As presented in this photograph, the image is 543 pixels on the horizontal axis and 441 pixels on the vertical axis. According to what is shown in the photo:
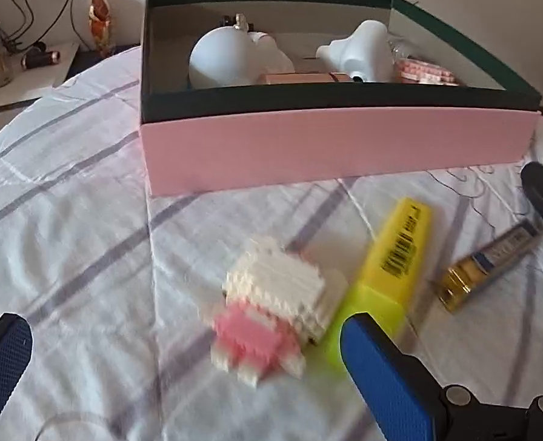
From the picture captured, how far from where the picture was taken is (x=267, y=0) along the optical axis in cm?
33.5

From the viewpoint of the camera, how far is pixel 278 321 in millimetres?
127

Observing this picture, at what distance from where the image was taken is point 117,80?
0.900 feet

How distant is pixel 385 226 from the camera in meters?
0.177

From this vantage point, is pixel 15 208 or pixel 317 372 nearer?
pixel 317 372

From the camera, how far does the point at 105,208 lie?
0.176 m

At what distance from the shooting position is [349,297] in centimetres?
14.2

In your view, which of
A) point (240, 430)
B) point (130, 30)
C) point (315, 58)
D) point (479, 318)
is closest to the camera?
point (240, 430)

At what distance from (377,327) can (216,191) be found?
4.69 inches

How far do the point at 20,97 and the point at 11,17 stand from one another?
15.72 inches

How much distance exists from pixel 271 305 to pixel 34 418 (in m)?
0.096

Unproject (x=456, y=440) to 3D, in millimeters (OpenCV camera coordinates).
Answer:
(40, 43, 59)

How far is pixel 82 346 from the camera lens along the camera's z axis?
12.4 cm

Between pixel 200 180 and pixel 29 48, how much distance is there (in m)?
1.219

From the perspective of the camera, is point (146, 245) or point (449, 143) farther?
point (449, 143)

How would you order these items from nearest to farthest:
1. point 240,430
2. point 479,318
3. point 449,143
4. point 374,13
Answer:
point 240,430 → point 479,318 → point 449,143 → point 374,13

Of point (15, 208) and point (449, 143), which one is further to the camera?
point (449, 143)

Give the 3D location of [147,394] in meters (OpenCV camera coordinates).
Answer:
(-0.041, 0.062, 0.117)

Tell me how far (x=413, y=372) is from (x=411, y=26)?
379 mm

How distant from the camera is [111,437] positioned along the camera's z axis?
0.103 m

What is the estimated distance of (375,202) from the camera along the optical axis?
201 mm

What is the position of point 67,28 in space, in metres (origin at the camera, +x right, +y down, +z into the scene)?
(-0.651, -0.656, 0.994)

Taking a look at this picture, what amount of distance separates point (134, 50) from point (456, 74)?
1.028ft
